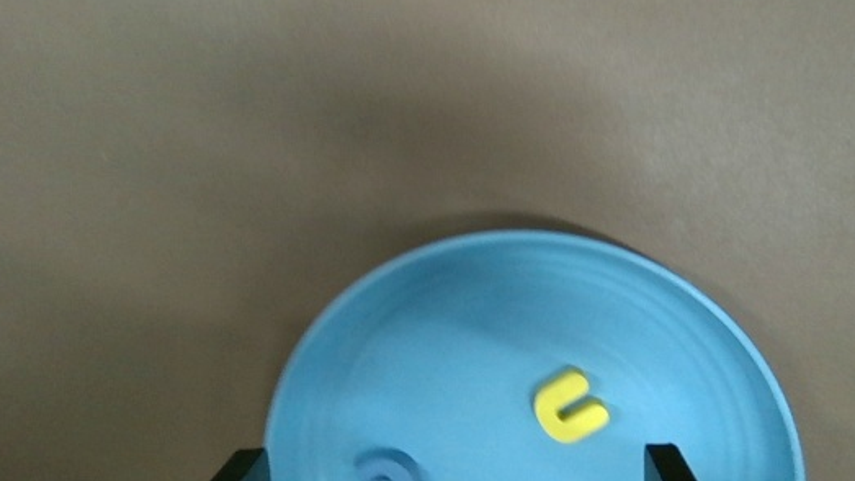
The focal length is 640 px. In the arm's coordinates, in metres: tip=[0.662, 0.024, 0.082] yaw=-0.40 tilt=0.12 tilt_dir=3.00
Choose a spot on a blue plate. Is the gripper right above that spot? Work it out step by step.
Blue plate: at (465, 318)
Where the gripper would land: (494, 349)
Gap right in the image ≈ -0.010 m
Gap up in the image ≈ 0.012 m
Image right, in the arm's axes = (cos(yaw), sin(yaw)) = (cos(-0.40), sin(-0.40)) = (0.921, -0.389)
Image up, in the arm's axes = (-sin(yaw), cos(yaw)) = (0.389, 0.921)
Move = gap right × image right + gap up × image up = -0.010 × (0.921, -0.389) + 0.012 × (0.389, 0.921) = (-0.005, 0.015) m
Target = tip + move = (0.662, 0.024) + (-0.005, 0.015) = (0.657, 0.039) m
Distance to move = √((-0.005)² + 0.015²) = 0.016 m
Lined up (within 0.02 m)? 0.016 < 0.02, so yes
